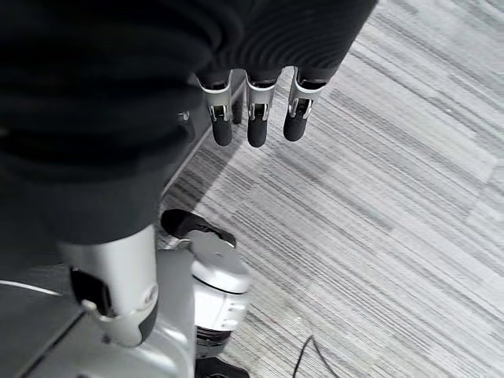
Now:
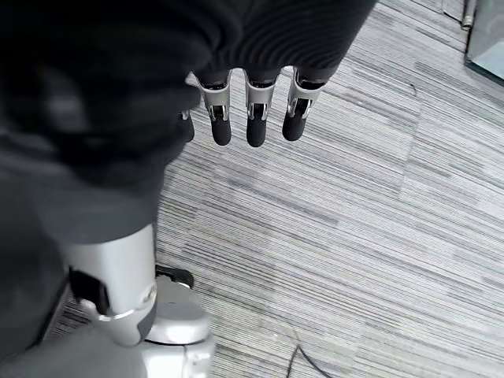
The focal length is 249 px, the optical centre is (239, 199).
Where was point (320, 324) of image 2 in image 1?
[346, 322]
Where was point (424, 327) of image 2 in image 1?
[456, 359]
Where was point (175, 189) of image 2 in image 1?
[237, 159]
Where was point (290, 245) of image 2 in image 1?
[335, 238]
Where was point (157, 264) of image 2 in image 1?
[206, 222]
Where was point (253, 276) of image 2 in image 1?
[290, 257]
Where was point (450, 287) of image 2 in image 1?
[496, 327]
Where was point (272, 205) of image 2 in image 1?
[327, 196]
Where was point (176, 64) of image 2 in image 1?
on the gripper
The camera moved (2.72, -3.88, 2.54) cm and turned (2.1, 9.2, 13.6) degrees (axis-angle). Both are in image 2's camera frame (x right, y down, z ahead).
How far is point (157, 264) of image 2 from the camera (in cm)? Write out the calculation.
In image 1: (206, 222)
Lens distortion: small
With the camera's turn undone = (206, 222) rotated by (-2.1, -9.2, -13.6) degrees = (172, 244)
Shift in y = 244 - 264 = -20 px
Pixels from centre = 244 - 199 = 45 px
Depth = (focal length · move down - pixels from centre · move ahead) / shift = (249 · (-3.88) - 45 · 2.54) / (-20) = (-966.12 - 114.3) / (-20) = -1080.42 / (-20) = 54.0 cm
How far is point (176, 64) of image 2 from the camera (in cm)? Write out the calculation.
In image 1: it moves with the camera, so can't triangulate
Depth ≈ 5.7 cm
